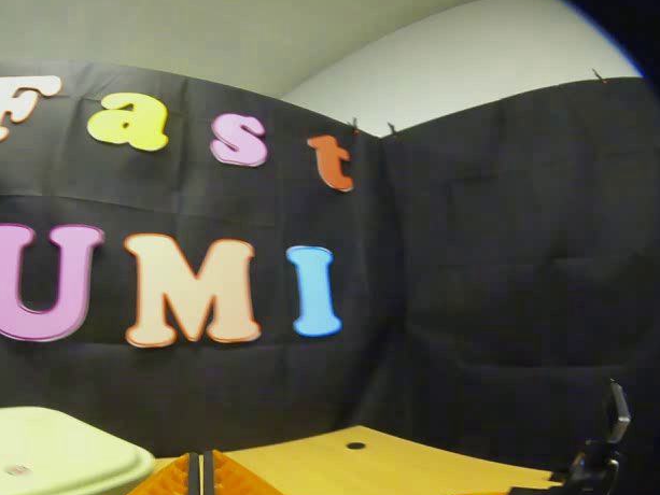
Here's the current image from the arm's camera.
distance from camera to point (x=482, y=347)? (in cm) 95.3
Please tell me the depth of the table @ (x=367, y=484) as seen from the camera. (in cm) 56.6
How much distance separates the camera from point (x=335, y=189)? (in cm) 118.0
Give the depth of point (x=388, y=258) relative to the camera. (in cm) 121.4
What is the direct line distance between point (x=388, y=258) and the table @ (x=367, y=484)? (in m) 0.820
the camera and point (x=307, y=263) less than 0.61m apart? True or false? False.
